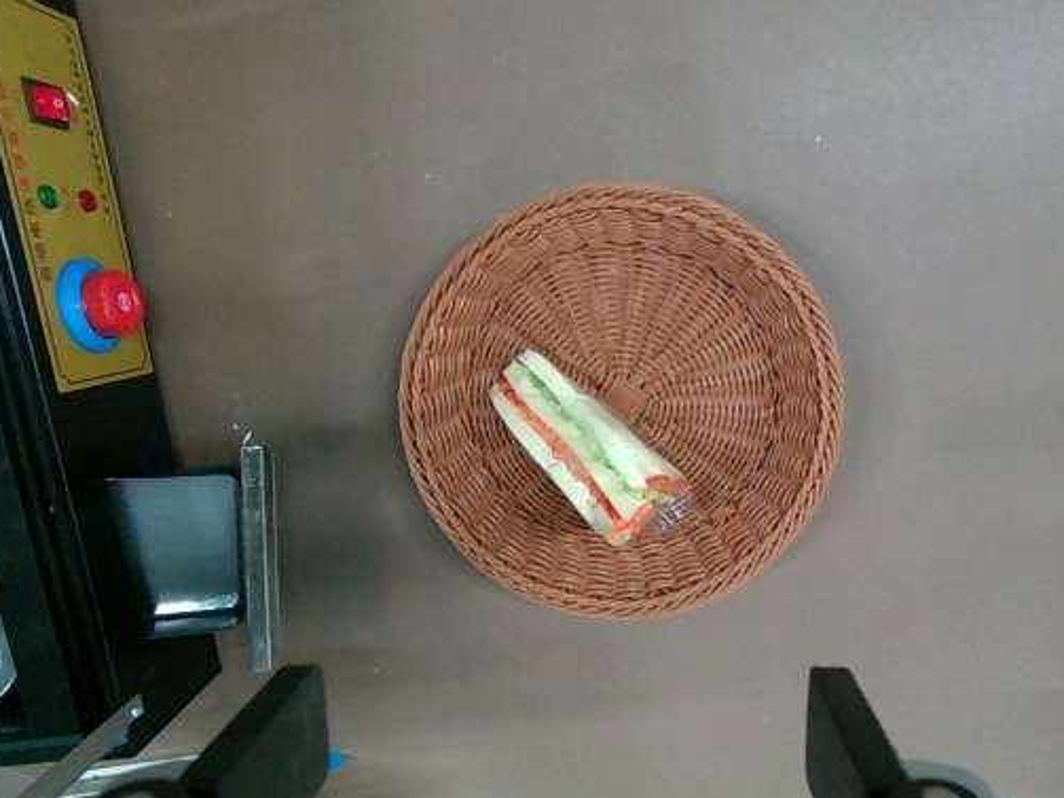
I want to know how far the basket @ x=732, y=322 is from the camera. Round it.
Looks like 57 cm.
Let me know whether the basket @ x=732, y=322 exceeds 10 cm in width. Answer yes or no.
Yes
